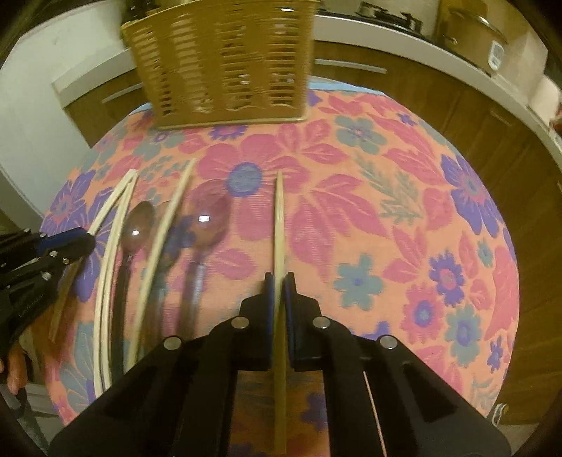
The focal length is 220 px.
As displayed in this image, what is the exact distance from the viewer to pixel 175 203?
0.473ft

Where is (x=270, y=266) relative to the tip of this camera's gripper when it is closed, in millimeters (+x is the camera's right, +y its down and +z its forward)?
(-7, -12, 9)

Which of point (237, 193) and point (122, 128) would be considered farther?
point (122, 128)

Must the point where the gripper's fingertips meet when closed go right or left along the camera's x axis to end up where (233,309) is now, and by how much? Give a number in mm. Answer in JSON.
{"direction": "left", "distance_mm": 30}

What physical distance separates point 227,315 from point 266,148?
0.149 meters

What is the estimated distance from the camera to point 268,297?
97mm

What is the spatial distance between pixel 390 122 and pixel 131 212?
12.00 inches

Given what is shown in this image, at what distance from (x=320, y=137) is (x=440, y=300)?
7.29 inches

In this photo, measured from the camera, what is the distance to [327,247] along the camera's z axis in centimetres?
14.5

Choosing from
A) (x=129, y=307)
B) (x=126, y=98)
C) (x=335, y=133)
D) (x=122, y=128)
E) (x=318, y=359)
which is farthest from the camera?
(x=126, y=98)

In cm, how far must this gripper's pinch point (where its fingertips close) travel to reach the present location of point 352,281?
4.7

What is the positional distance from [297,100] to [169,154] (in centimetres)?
14.4

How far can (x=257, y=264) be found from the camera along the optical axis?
0.139m

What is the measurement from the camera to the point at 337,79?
338 millimetres

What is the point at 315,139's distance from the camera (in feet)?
0.658

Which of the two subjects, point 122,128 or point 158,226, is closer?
point 158,226

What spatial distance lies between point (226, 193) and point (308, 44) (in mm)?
154

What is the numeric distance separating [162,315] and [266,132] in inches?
7.44

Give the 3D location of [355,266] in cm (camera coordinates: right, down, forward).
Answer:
(5.1, 2.5, 13.8)

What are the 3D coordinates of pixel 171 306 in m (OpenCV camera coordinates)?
(-0.072, 0.051, 0.124)

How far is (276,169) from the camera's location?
179 millimetres

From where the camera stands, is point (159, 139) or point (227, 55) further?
point (159, 139)

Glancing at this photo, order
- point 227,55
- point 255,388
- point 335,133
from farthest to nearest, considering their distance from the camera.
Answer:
point 335,133 > point 227,55 > point 255,388

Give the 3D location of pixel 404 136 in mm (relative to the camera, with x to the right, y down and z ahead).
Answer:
(149, -111, 211)

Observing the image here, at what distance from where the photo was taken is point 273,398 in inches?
3.85

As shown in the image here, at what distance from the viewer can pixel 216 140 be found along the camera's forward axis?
0.202 metres

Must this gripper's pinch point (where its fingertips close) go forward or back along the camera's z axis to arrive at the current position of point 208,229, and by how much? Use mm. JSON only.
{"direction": "forward", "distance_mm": 23}
